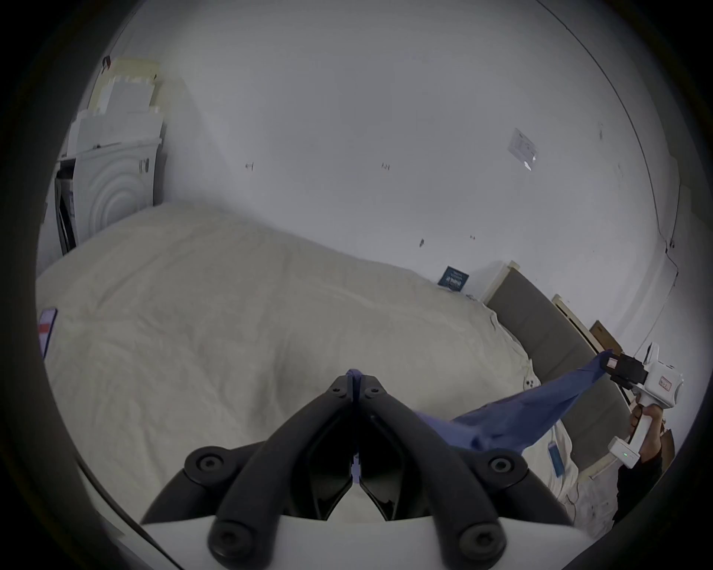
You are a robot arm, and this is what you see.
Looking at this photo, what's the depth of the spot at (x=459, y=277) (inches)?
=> 47.1 in
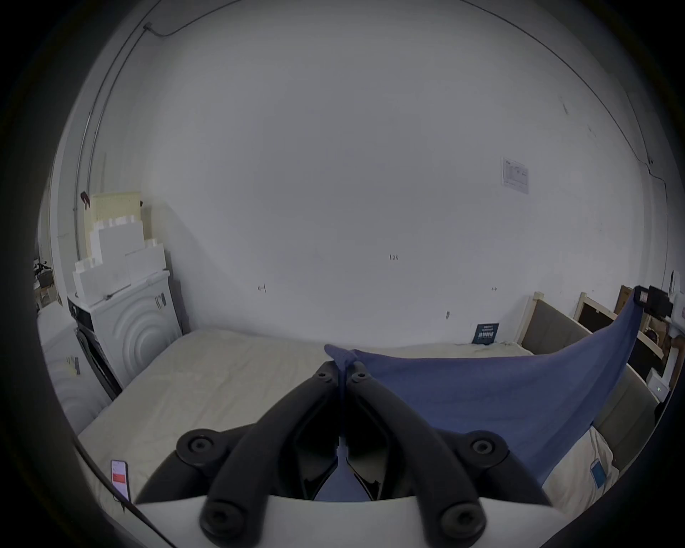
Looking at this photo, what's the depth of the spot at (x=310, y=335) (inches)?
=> 40.7 in
